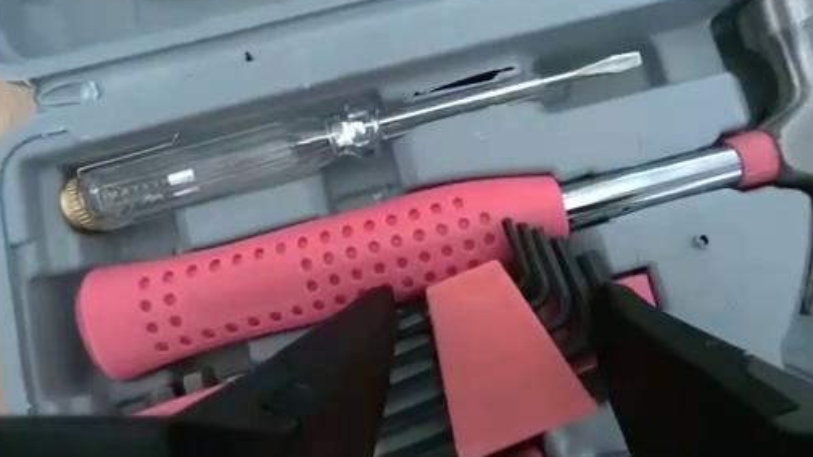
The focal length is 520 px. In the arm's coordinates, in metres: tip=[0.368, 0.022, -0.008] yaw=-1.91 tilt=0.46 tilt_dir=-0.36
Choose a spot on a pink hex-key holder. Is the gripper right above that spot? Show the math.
Pink hex-key holder: pixel (499, 348)
Going straight down, the gripper lands at: (493, 306)
Gap right in the image ≈ -0.001 m
Gap up in the image ≈ -0.007 m
Image right, in the arm's axes = (cos(yaw), sin(yaw)) = (cos(-1.91), sin(-1.91)) = (-0.333, -0.943)
Image up, in the arm's axes = (-sin(yaw), cos(yaw)) = (0.943, -0.333)
Move = gap right * image right + gap up * image up = -0.001 * (-0.333, -0.943) + (-0.007) * (0.943, -0.333) = (-0.006, 0.003) m
Goal = tip + move = (0.368, 0.022) + (-0.006, 0.003) = (0.362, 0.025) m
Length of the move = sqrt((-0.006)^2 + 0.003^2) = 0.007 m
Lined up (within 0.02 m)? 0.007 < 0.02, so yes
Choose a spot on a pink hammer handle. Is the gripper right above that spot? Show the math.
Pink hammer handle: pixel (313, 274)
Going straight down, the gripper lands at: (493, 306)
Gap right in the image ≈ -0.036 m
Gap up in the image ≈ 0.007 m
Image right, in the arm's axes = (cos(yaw), sin(yaw)) = (cos(-1.91), sin(-1.91)) = (-0.333, -0.943)
Image up, in the arm's axes = (-sin(yaw), cos(yaw)) = (0.943, -0.333)
Move = gap right * image right + gap up * image up = -0.036 * (-0.333, -0.943) + 0.007 * (0.943, -0.333) = (0.019, 0.032) m
Goal = tip + move = (0.368, 0.022) + (0.019, 0.032) = (0.387, 0.054) m
Length of the move = sqrt(0.019^2 + 0.032^2) = 0.037 m
Lined up (within 0.02 m)? 0.037 >= 0.02, so no
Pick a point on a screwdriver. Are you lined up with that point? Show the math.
Screwdriver: pixel (343, 129)
Going straight down, the gripper lands at: (493, 306)
Gap right in the image ≈ -0.032 m
Gap up in the image ≈ 0.036 m
Image right, in the arm's axes = (cos(yaw), sin(yaw)) = (cos(-1.91), sin(-1.91)) = (-0.333, -0.943)
Image up, in the arm's axes = (-sin(yaw), cos(yaw)) = (0.943, -0.333)
Move = gap right * image right + gap up * image up = -0.032 * (-0.333, -0.943) + 0.036 * (0.943, -0.333) = (0.045, 0.018) m
Goal = tip + move = (0.368, 0.022) + (0.045, 0.018) = (0.413, 0.040) m
Length of the move = sqrt(0.045^2 + 0.018^2) = 0.048 m
Lined up (within 0.02 m)? 0.048 >= 0.02, so no
